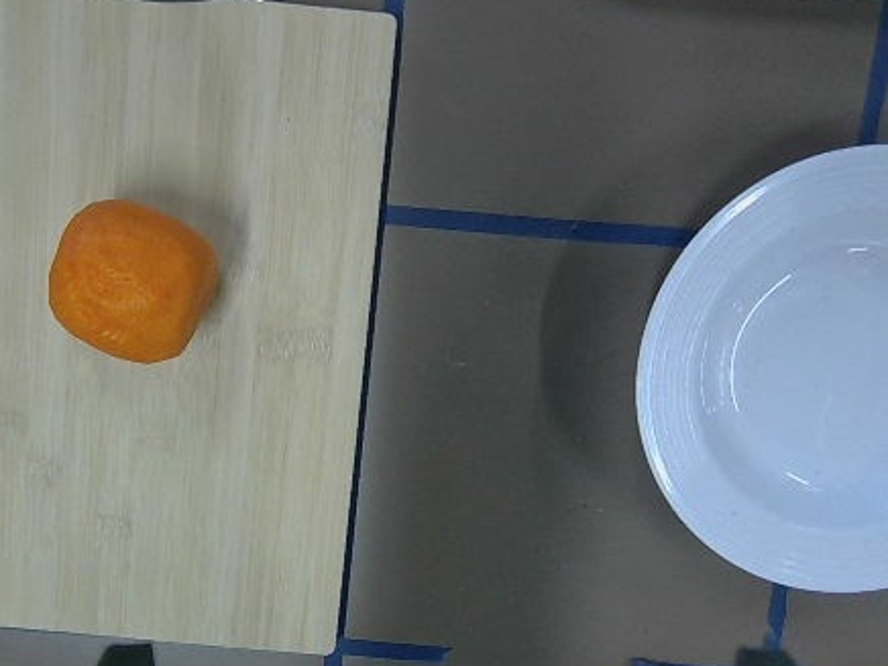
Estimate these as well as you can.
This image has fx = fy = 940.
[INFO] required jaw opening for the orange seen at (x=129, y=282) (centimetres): 7.2
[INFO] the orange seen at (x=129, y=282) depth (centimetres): 41.3
